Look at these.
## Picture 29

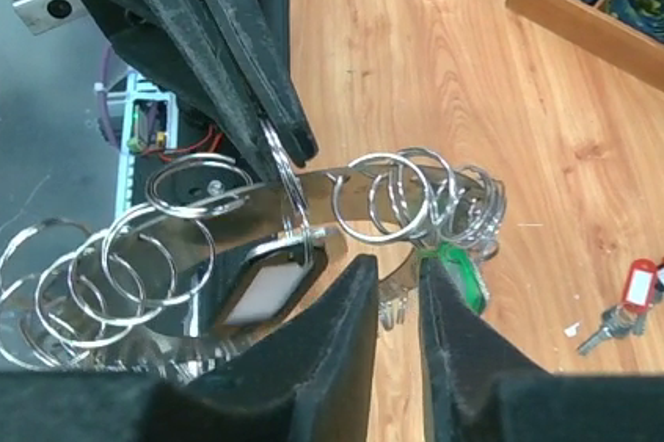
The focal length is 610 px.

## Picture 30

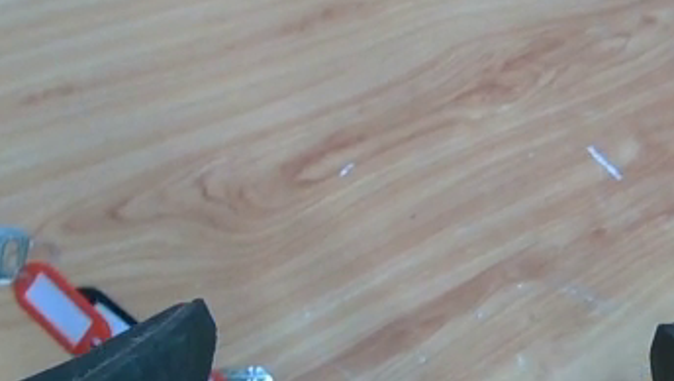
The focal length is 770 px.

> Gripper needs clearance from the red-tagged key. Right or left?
Right.
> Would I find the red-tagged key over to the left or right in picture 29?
Right.
